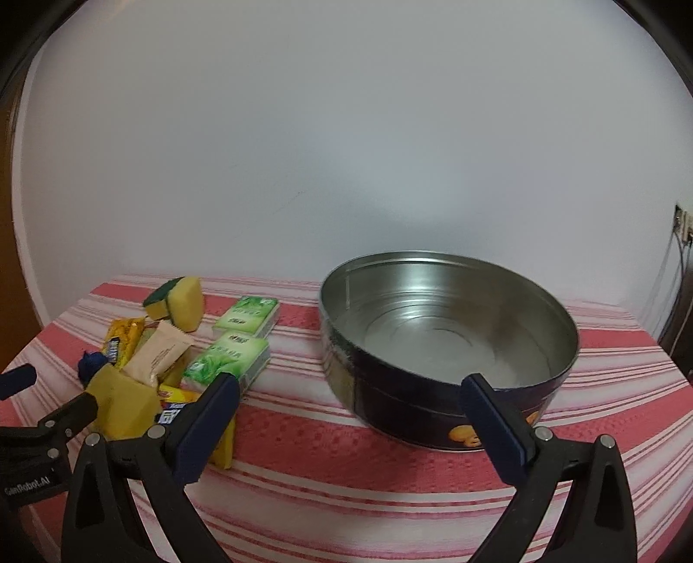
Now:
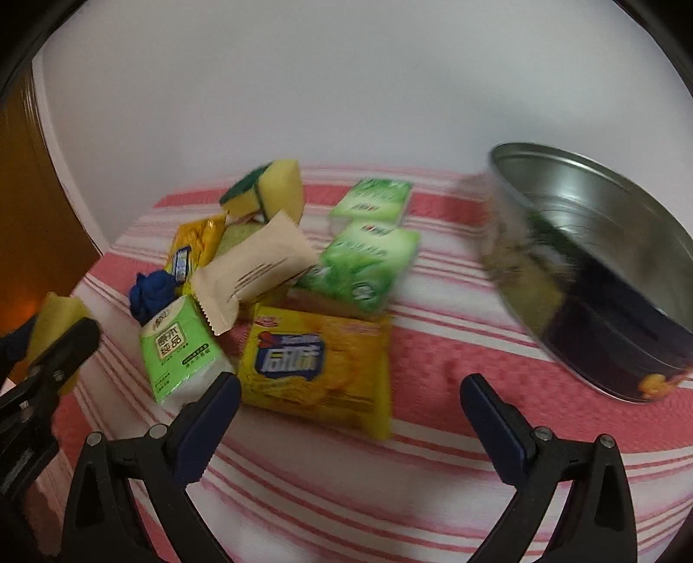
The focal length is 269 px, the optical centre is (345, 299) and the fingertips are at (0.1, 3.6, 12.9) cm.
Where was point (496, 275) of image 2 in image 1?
[326, 368]
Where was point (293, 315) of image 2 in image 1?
[178, 391]
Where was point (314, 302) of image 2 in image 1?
[194, 386]
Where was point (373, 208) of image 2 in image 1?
[241, 322]
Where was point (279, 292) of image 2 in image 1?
[174, 377]
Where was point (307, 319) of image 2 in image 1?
[186, 394]
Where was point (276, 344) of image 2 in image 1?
[167, 408]
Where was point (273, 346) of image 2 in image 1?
[166, 409]
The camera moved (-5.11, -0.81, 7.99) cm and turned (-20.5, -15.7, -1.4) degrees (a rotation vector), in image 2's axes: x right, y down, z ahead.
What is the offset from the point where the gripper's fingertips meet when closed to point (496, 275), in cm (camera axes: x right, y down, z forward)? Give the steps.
Same point in image 1: (326, 368)
Lens distortion: too large to triangulate
Depth ~ 15.5 cm
Right of the camera ~ 9.8 cm
Down from the camera ~ -1.6 cm
From the fingertips = (right, down, depth) - fingertips = (9.8, -1.6, 15.5) - (0.1, 3.6, 12.9) = (9.7, -5.2, 2.6) cm
If I closed now, would that point be between the fingertips? no
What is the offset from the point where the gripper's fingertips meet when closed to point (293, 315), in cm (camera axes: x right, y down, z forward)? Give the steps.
Same point in image 1: (178, 391)
Lens distortion: too large to triangulate
Depth ~ 14.8 cm
Right of the camera = (x - centre x) * depth / focal length = (293 - 345) * 14.8 / 269 = -2.9 cm
Down from the camera = (y - centre y) * depth / focal length = (315 - 299) * 14.8 / 269 = 0.9 cm
From the fingertips = (right, down, depth) - fingertips = (-2.9, 0.9, 14.8) - (0.1, 3.6, 12.9) = (-3.0, -2.7, 1.9) cm
If I closed now, would that point be between the fingertips? no
